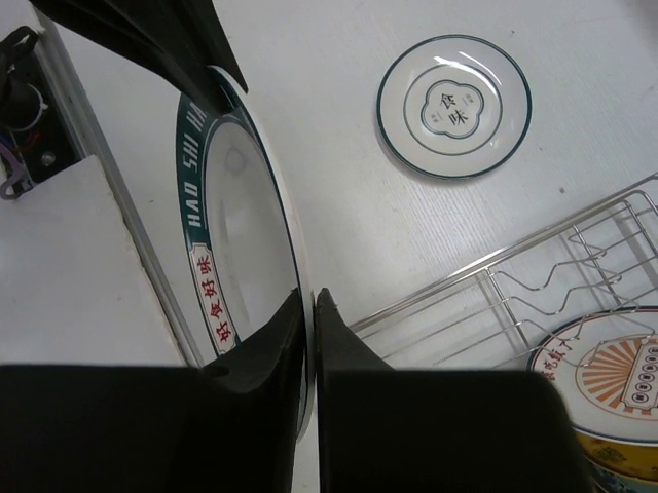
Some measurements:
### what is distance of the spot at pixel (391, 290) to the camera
roughly 48.1 cm

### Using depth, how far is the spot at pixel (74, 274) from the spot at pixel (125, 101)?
roughly 24.3 cm

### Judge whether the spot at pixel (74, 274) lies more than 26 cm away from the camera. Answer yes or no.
yes

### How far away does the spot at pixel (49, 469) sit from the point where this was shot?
roughly 2.8 cm

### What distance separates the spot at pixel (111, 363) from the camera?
roughly 50.4 cm

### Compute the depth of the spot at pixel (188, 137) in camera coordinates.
roughly 23.0 cm

